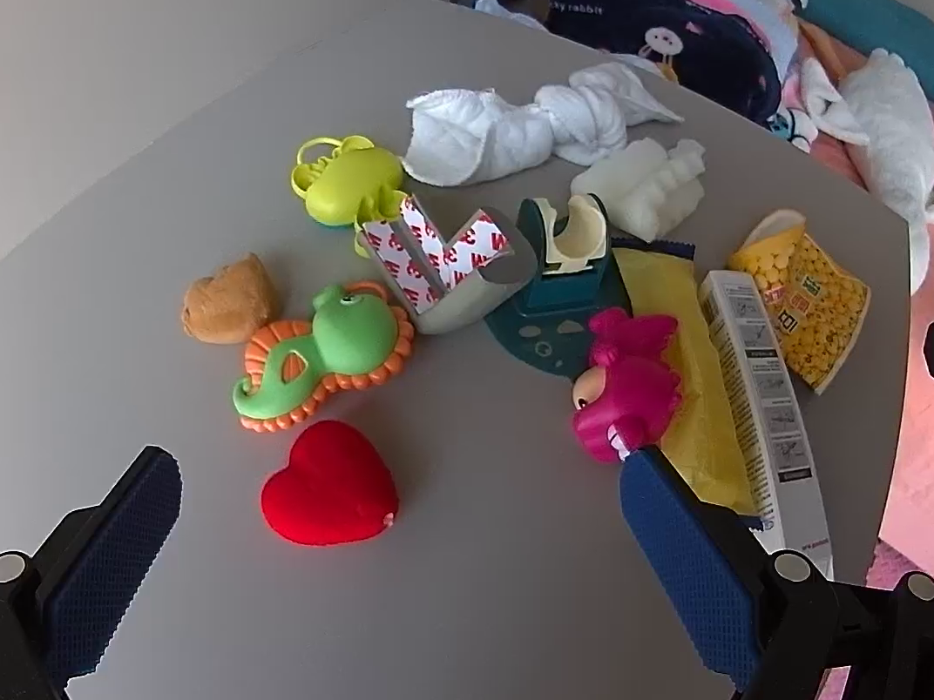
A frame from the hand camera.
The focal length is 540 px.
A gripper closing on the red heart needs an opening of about 4 cm.
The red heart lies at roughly 18 cm from the camera.
